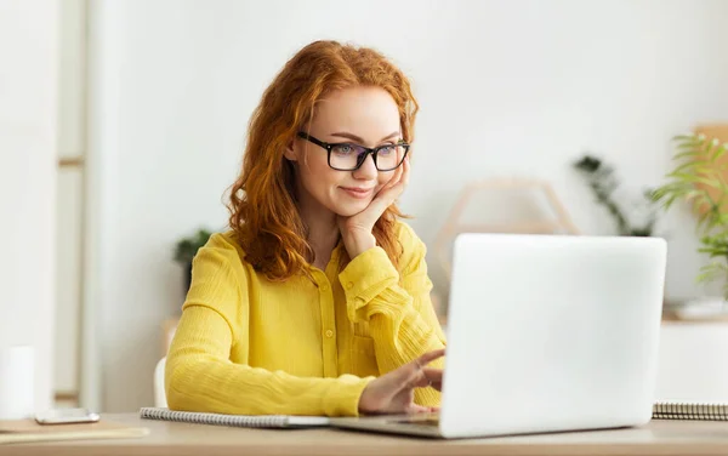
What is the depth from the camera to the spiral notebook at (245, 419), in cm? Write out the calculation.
Opposite edges: (139, 413), (328, 424)
Real span across the line of sight ~ 22.8 cm
Apparent span = sqrt((328 - 139)**2 + (424 - 413)**2) = 189 px
Focal length ~ 1590 px
Depth = focal length * real span / apparent span = 1590 * 22.8 / 189 = 191.8 cm
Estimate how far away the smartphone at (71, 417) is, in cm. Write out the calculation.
Opposite edges: (34, 418), (98, 414)
Real span across the line of sight ~ 7.9 cm
Apparent span = sqrt((98 - 34)**2 + (418 - 414)**2) = 64 px
Depth = focal length * real span / apparent span = 1590 * 7.9 / 64 = 196.3 cm
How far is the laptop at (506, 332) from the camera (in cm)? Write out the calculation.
Opposite edges: (330, 420), (650, 420)
Real span across the line of sight ~ 36.6 cm
Apparent span = 650 - 330 = 320 px
Depth = focal length * real span / apparent span = 1590 * 36.6 / 320 = 181.9 cm
